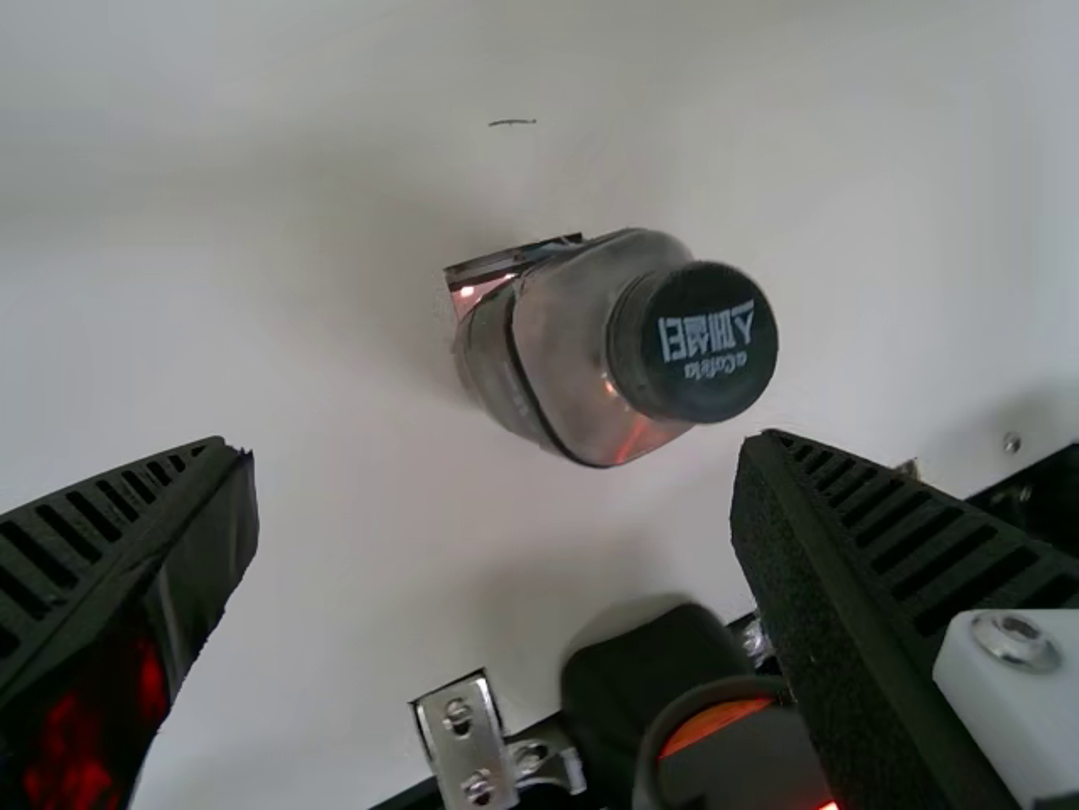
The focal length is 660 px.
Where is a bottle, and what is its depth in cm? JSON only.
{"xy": [619, 345], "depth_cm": 16.6}
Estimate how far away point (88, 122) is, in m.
0.253
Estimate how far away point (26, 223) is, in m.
0.249
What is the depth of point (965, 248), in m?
0.393
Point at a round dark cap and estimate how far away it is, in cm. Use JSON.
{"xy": [692, 329], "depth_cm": 15.7}
